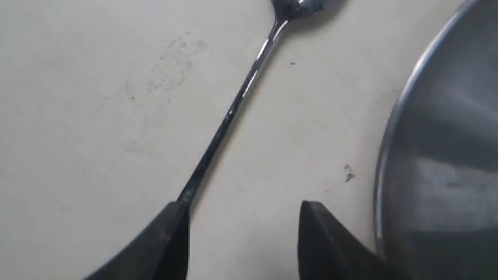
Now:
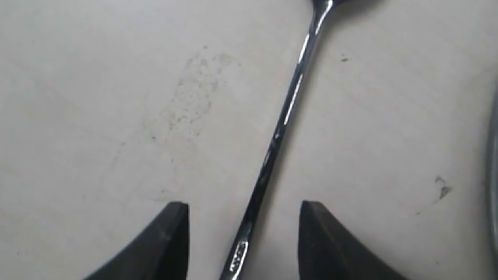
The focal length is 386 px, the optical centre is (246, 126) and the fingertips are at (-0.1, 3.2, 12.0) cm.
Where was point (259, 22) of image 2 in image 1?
[232, 22]
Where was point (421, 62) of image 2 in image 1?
[349, 76]
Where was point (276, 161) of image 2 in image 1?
[226, 133]
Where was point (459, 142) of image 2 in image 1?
[366, 141]
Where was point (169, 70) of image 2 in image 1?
[154, 46]
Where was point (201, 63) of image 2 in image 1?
[182, 45]
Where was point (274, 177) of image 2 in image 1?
[222, 146]
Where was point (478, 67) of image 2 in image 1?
[389, 87]
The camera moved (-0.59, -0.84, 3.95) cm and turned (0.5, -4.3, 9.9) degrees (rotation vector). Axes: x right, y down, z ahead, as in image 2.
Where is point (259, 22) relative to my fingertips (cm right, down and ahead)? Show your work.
In image 1: (232, 22)
Lens distortion: small
With the camera's turn undone = (232, 22) rotated by (-0.5, 4.3, -9.9) degrees = (244, 27)
Parallax in x = 244 - 259 = -15 px
Pixels from centre = 244 - 246 = -2 px
Depth = (focal length * move right - pixels from centre * move ahead) / parallax = (386 * (-0.59) - (-2) * 3.95) / (-15) = (-227.74 - (-7.9)) / (-15) = -219.84 / (-15) = 14.7 cm
Right of the camera = (x - centre x) * depth / focal length = (259 - 246) * 14.7 / 386 = 0.5 cm
Down from the camera = (y - centre y) * depth / focal length = (22 - 126) * 14.7 / 386 = -4.0 cm
Offset = (right, down, depth) - fingertips = (0.5, -4.0, 14.7) - (-0.1, 3.2, 12.0) = (0.6, -7.2, 2.7) cm
Would closing now pinch that exact spot? no
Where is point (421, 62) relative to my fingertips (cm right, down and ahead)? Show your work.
In image 1: (349, 76)
Lens distortion: small
With the camera's turn undone = (349, 76) rotated by (-0.5, 4.3, -9.9) degrees = (370, 58)
Parallax in x = 370 - 421 = -51 px
Pixels from centre = 370 - 246 = 124 px
Depth = (focal length * move right - pixels from centre * move ahead) / parallax = (386 * (-0.59) - 124 * 3.95) / (-51) = (-227.74 - 489.8) / (-51) = -717.54 / (-51) = 14.1 cm
Right of the camera = (x - centre x) * depth / focal length = (421 - 246) * 14.1 / 386 = 6.4 cm
Down from the camera = (y - centre y) * depth / focal length = (62 - 126) * 14.1 / 386 = -2.3 cm
Offset = (right, down, depth) - fingertips = (6.4, -2.3, 14.1) - (-0.1, 3.2, 12.0) = (6.5, -5.5, 2.1) cm
Would closing now pinch that exact spot? no
